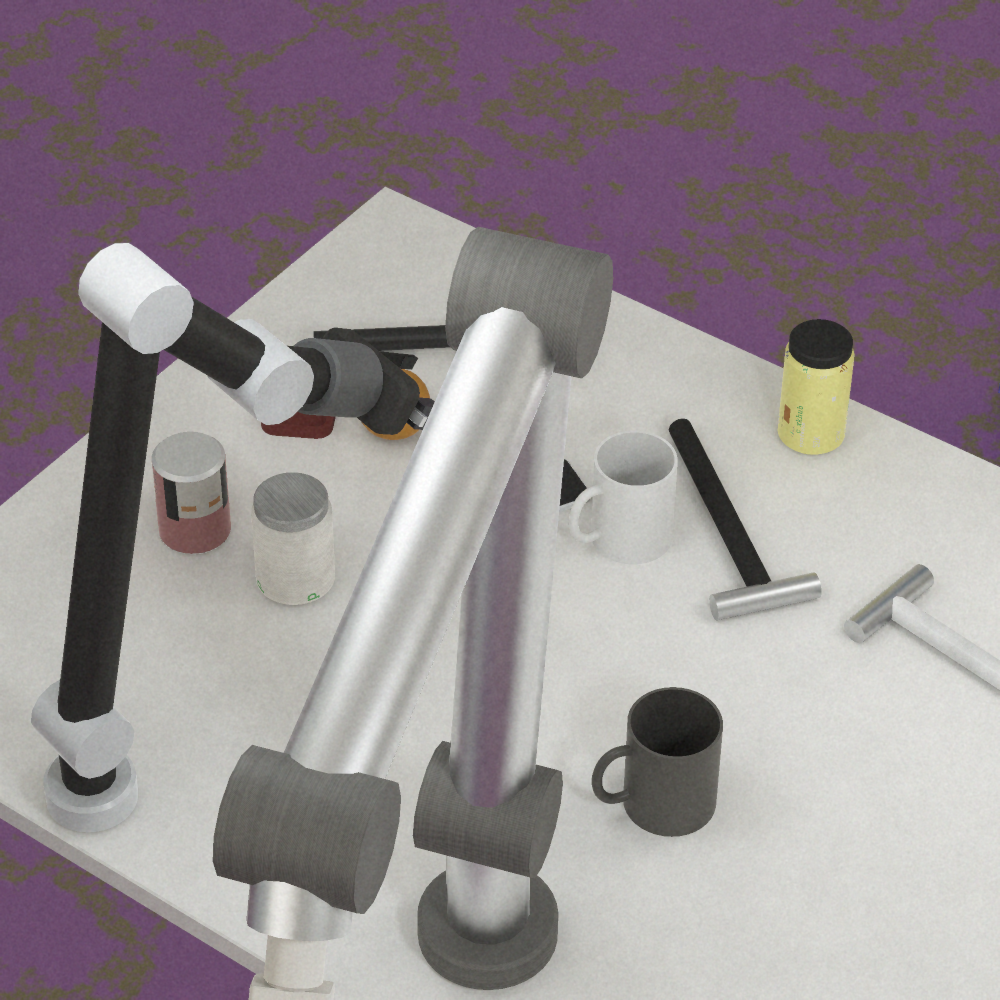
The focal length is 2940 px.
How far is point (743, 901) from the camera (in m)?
2.690
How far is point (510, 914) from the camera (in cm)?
258.9
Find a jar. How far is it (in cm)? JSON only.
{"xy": [816, 387], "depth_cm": 304.6}
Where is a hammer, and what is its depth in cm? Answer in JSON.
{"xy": [920, 624], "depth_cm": 291.2}
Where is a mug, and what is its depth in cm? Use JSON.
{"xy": [668, 762], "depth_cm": 267.2}
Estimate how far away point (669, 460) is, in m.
2.980
